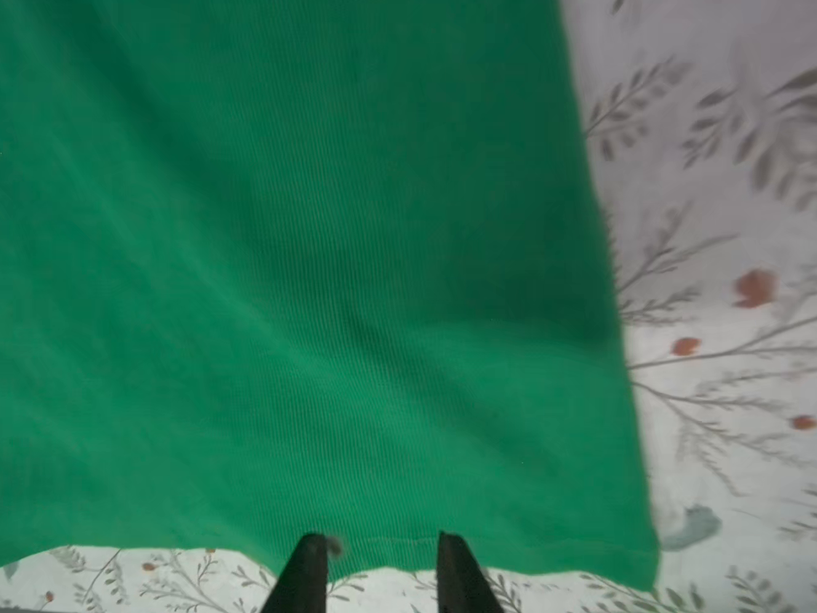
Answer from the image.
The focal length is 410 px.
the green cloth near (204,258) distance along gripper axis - 8.4 centimetres
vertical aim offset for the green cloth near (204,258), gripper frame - Up: 4.0 centimetres
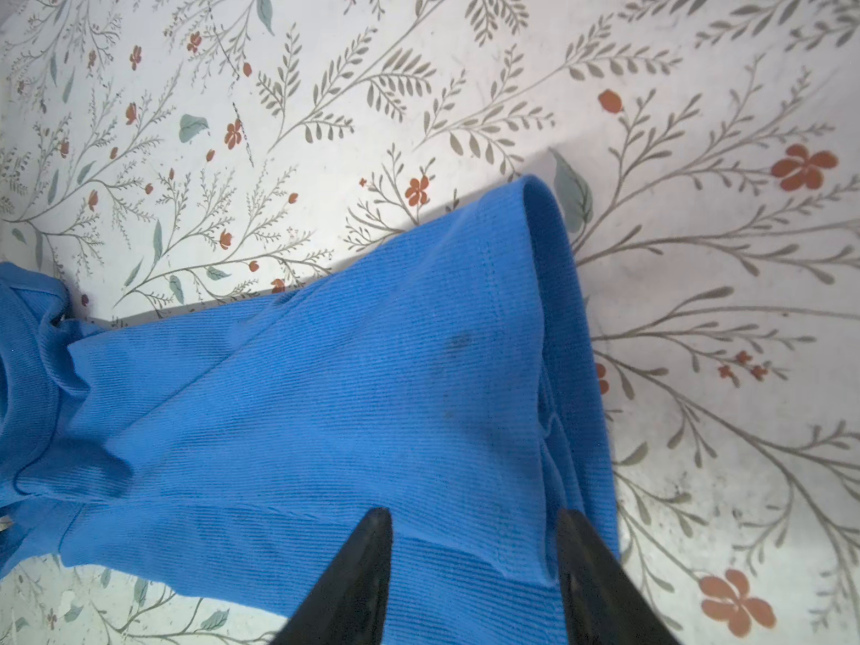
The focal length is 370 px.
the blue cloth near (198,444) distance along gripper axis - 9.8 centimetres
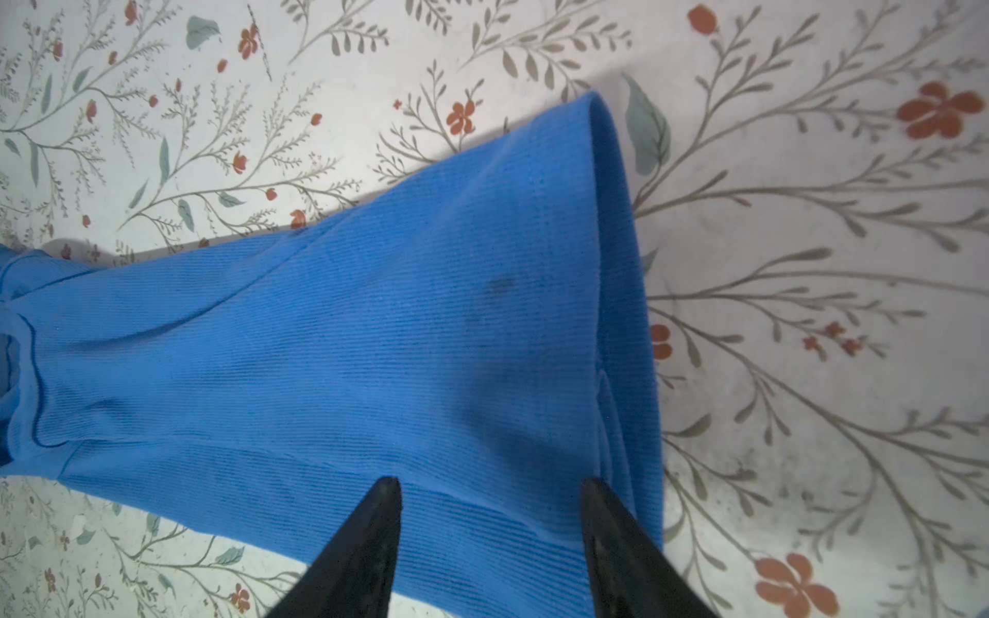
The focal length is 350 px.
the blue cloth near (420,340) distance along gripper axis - 5.2 centimetres
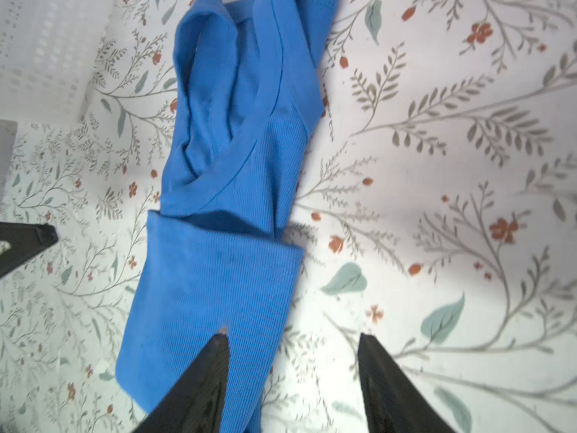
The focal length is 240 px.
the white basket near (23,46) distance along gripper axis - 26.7 centimetres
